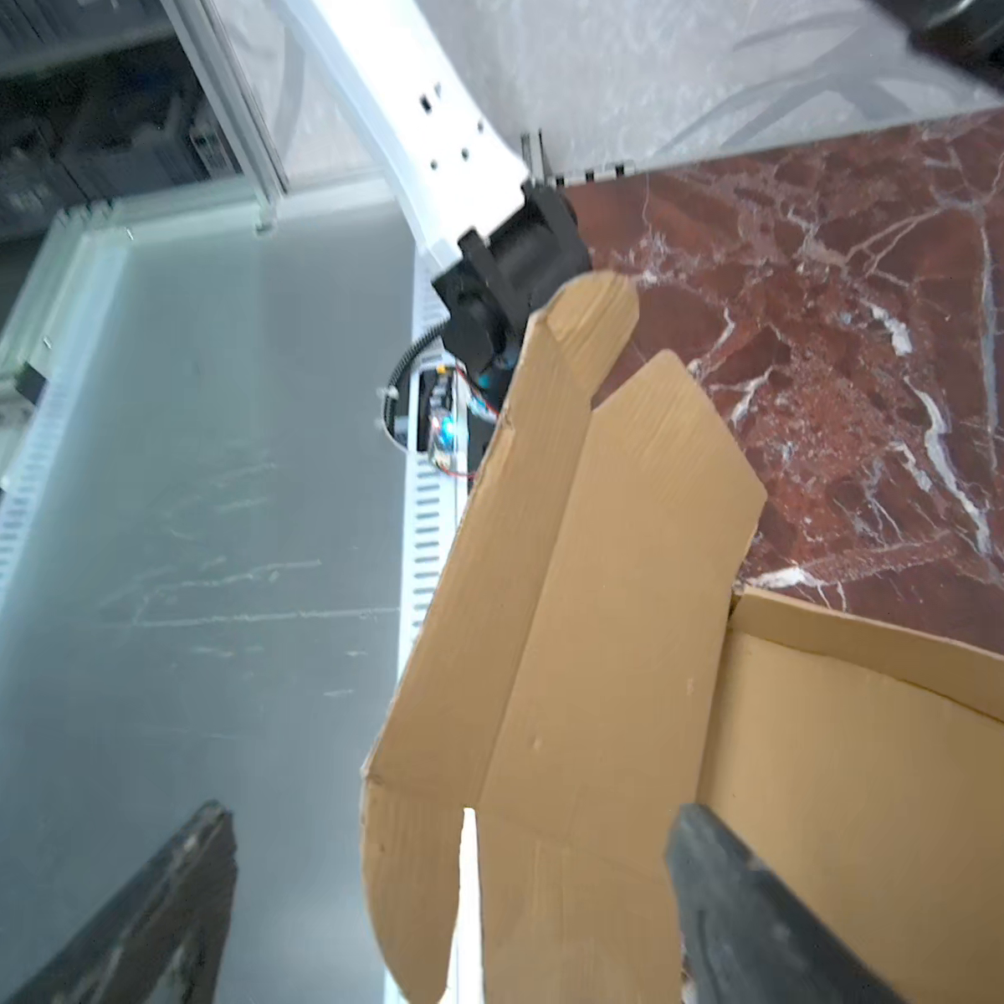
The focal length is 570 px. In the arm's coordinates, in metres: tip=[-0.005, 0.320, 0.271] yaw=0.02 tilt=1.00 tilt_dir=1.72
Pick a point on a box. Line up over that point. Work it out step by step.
Box: at (897, 761)
Going straight down, the gripper lands at: (499, 838)
Error right in the picture ≈ 0.199 m
Error up in the picture ≈ 0.034 m
Picture right, in the arm's axes = (cos(yaw), sin(yaw)) = (cos(0.02), sin(0.02)) = (1.000, 0.020)
Picture up, in the arm's axes = (-sin(yaw), cos(yaw)) = (-0.020, 1.000)
Move = error right * picture right + error up * picture up = 0.199 * (1.000, 0.020) + 0.034 * (-0.020, 1.000) = (0.198, 0.038) m
Target = tip + move = (-0.005, 0.320) + (0.198, 0.038) = (0.193, 0.358) m
Distance to move = sqrt(0.198^2 + 0.038^2) = 0.202 m
Lined up already (within 0.02 m)? 0.202 >= 0.02, so no
